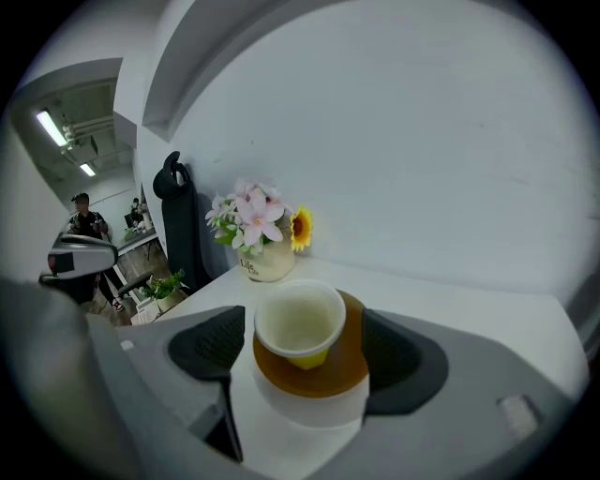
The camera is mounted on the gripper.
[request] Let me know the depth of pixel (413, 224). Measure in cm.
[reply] 19.2 cm
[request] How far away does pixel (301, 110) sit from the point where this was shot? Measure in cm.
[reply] 20.6 cm
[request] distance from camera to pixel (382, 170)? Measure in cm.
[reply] 18.8 cm
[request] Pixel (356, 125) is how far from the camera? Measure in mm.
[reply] 177 mm
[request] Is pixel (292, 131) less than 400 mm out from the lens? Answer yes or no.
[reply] yes
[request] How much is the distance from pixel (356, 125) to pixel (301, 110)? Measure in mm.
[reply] 108 mm
